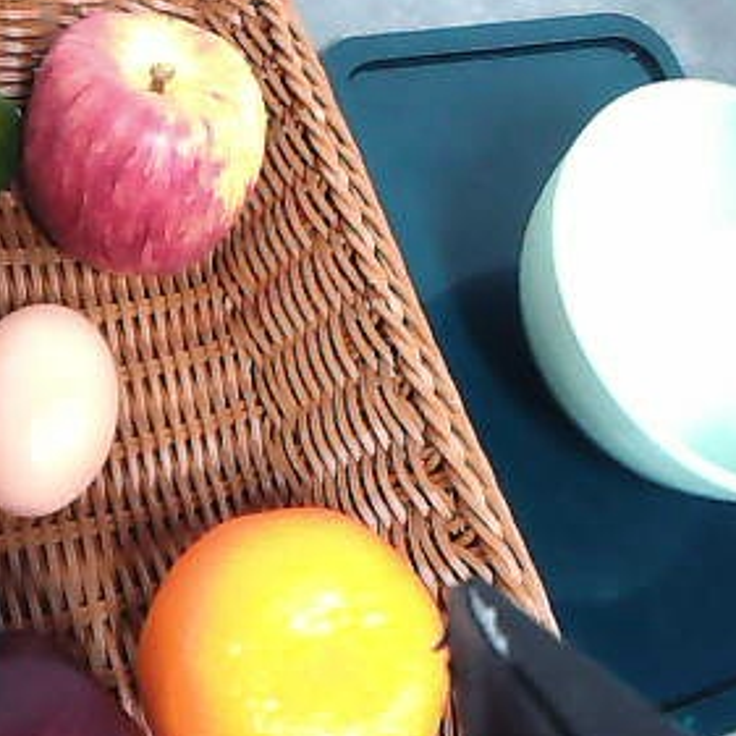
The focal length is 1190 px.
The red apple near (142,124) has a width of 0.067 m.
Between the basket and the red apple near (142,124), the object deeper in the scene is the basket.
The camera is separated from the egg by 0.318 m.
